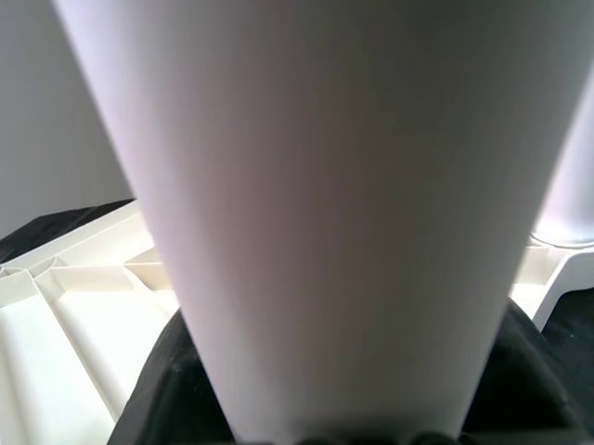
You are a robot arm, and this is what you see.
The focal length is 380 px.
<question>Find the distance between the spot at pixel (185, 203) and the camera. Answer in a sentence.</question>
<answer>From the lens, the spot at pixel (185, 203) is about 4.7 centimeters away.</answer>
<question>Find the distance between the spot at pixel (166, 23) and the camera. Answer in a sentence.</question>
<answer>From the lens, the spot at pixel (166, 23) is about 3.6 centimeters away.</answer>
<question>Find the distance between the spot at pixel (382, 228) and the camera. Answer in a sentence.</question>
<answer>From the lens, the spot at pixel (382, 228) is about 4.4 centimeters away.</answer>
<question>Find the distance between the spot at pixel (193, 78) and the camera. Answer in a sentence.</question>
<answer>From the lens, the spot at pixel (193, 78) is about 3.8 centimeters away.</answer>
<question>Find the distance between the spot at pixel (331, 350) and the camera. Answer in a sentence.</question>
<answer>From the lens, the spot at pixel (331, 350) is about 5.5 centimeters away.</answer>
